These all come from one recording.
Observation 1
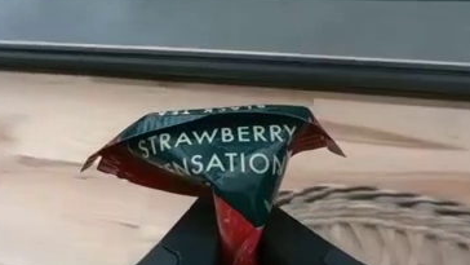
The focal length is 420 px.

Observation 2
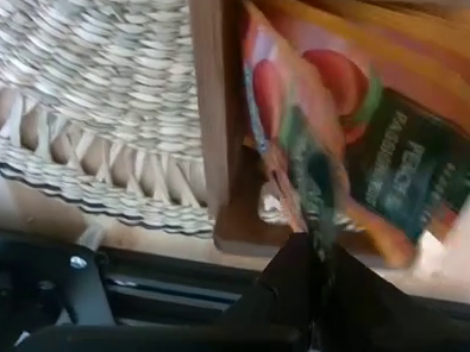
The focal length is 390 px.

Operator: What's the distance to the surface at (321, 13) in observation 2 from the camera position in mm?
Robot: Approx. 99mm
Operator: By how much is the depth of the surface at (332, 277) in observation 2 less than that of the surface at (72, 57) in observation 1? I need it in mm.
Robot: 300mm
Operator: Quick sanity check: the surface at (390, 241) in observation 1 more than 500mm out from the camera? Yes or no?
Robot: No
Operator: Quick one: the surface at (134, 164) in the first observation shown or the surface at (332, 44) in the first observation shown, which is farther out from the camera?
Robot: The surface at (332, 44) in the first observation shown
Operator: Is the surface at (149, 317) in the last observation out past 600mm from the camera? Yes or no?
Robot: No
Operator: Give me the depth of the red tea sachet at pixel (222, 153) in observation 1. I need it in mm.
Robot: Approx. 86mm
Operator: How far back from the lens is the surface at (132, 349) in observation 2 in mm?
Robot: Approx. 37mm
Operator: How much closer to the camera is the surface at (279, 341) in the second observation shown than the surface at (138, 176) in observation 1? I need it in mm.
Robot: 62mm
